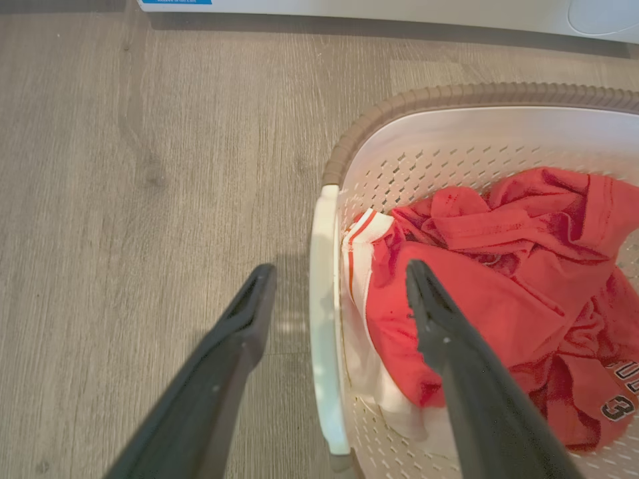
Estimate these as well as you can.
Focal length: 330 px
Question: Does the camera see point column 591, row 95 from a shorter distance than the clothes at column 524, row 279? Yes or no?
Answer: yes

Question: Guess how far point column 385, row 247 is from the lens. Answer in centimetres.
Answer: It's roughly 25.7 cm from the lens.

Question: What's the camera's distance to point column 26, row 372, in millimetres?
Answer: 286 mm or so.

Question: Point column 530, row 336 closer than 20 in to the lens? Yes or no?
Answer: yes

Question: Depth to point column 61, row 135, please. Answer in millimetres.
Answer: About 340 mm.

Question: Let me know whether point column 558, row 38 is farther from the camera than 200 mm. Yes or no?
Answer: yes

